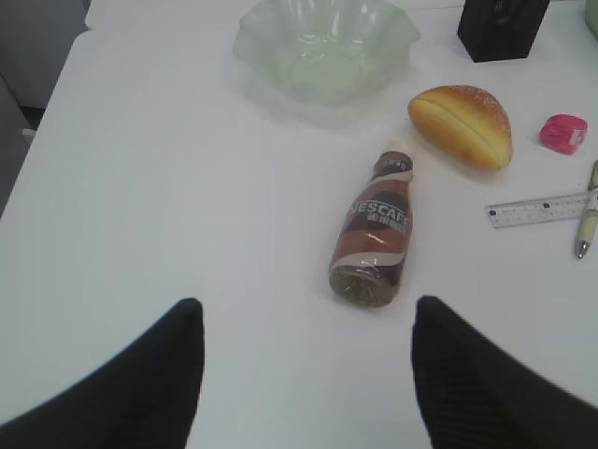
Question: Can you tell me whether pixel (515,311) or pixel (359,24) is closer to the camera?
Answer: Pixel (515,311).

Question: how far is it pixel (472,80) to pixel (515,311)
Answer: 12.3 inches.

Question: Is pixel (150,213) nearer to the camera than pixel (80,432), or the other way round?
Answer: Pixel (80,432).

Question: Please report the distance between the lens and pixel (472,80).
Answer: 22.6 inches.

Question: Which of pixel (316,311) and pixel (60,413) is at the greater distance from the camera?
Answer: Pixel (316,311).

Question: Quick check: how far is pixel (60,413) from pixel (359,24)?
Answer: 24.3 inches.

